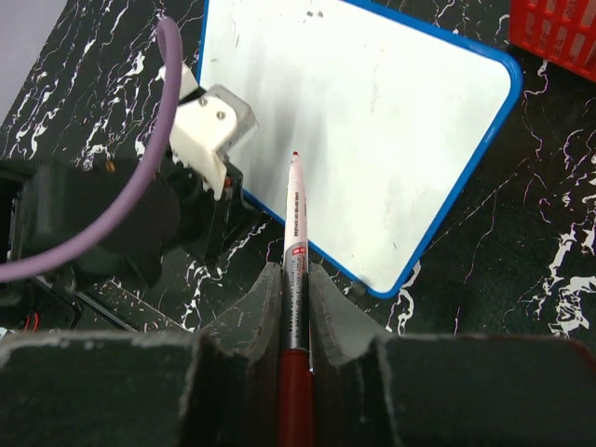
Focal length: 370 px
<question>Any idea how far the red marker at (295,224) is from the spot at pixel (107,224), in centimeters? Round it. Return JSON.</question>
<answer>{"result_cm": 9}</answer>
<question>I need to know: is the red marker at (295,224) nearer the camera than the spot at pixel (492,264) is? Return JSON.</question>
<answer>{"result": true}</answer>
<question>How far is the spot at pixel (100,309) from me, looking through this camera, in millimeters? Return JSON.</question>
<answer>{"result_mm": 466}</answer>
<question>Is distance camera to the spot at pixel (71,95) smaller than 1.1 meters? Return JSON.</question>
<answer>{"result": true}</answer>
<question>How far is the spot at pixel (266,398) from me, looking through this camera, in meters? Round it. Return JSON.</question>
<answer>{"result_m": 0.07}</answer>
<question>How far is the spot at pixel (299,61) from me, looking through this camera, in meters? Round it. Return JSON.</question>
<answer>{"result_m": 0.31}</answer>
